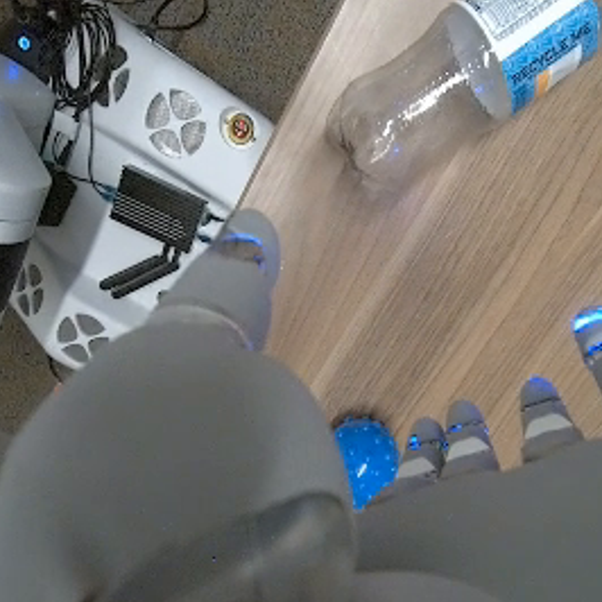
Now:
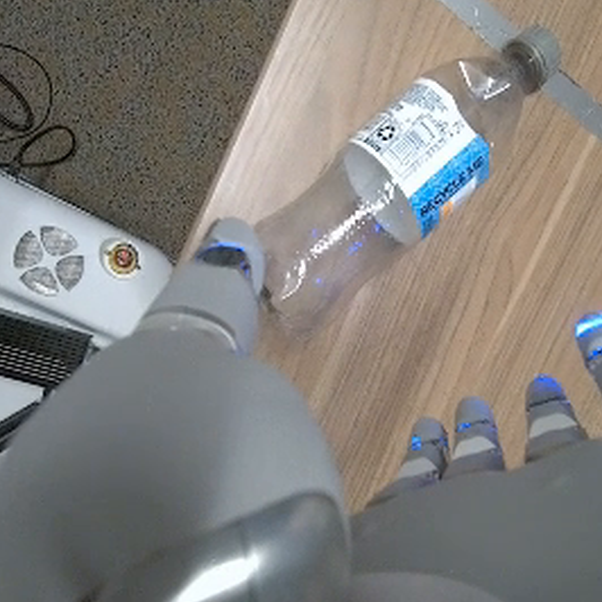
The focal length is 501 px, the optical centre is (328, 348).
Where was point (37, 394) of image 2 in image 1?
[158, 249]
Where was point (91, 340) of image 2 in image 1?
[206, 206]
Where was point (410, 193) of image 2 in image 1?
[503, 57]
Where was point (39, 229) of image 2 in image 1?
[169, 92]
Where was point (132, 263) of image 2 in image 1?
[247, 134]
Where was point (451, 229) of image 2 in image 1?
[554, 113]
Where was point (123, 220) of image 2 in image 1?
[244, 92]
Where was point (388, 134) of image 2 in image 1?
out of view
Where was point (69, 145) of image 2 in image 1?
[200, 10]
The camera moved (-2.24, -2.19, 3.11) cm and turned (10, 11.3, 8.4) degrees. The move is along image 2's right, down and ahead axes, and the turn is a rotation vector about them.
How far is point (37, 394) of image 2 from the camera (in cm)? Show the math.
In image 1: (158, 249)
Lens distortion: small, but non-square pixels can throw off triangulation
Depth ~ 81.9 cm
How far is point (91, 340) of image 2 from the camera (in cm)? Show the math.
In image 1: (206, 206)
Lens distortion: small, but non-square pixels can throw off triangulation
Depth ~ 82.4 cm
